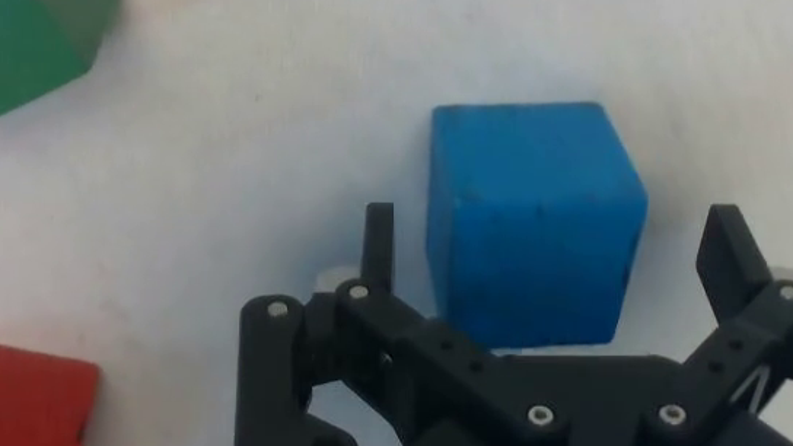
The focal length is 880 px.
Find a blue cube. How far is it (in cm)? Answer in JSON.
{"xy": [532, 214], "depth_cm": 21.4}
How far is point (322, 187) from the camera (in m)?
0.260
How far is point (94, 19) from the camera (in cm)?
19.3
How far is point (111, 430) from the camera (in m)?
0.314
